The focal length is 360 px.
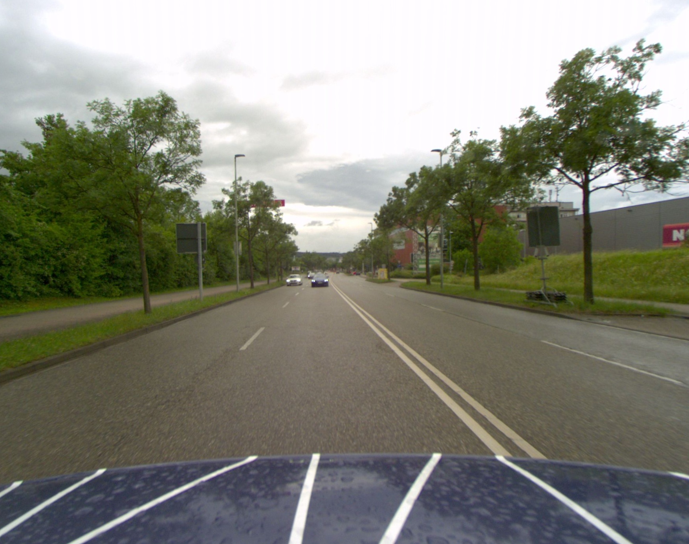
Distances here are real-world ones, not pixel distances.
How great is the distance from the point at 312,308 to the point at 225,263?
112 feet

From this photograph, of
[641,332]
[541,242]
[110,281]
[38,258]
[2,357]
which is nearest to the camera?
[2,357]

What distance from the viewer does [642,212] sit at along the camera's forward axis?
6416 cm

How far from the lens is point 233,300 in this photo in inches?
815

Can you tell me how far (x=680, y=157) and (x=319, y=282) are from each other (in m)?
30.1

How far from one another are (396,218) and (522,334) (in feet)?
69.2

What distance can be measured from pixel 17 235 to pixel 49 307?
3.62 m

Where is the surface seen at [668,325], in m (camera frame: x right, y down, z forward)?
(9.24, 1.56, 11.06)

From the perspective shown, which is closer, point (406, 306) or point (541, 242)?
point (541, 242)

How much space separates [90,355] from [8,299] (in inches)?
498

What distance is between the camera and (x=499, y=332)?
34.1 ft

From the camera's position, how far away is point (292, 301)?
20.4m

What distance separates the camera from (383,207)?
3121 centimetres

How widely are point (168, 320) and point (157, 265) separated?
681 inches

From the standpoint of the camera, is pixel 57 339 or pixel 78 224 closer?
pixel 57 339

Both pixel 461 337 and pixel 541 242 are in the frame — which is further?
pixel 541 242

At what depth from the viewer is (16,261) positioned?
16.2 meters

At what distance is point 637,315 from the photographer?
39.9ft

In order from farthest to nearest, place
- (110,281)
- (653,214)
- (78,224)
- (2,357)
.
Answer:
(653,214) → (110,281) → (78,224) → (2,357)

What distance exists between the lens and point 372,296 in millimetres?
23842

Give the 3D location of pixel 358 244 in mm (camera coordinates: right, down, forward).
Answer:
(2009, -4708, 61954)

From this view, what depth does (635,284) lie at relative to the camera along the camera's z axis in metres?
19.5

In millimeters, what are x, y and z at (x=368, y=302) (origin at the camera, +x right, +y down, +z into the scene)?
(1187, 1645, 19460)
